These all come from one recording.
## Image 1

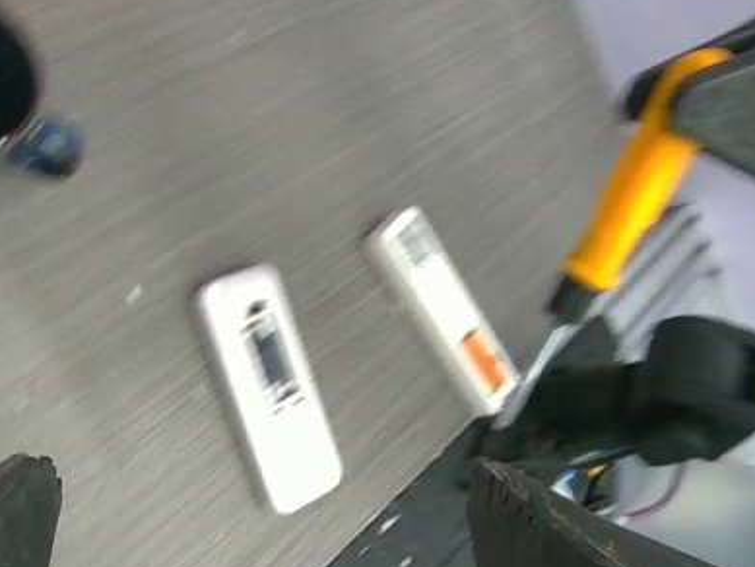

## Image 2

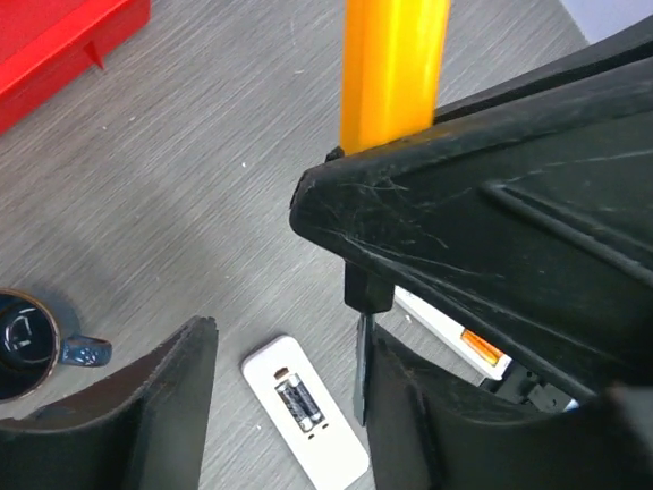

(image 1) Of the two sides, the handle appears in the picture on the left.
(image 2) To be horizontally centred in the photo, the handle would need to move right.
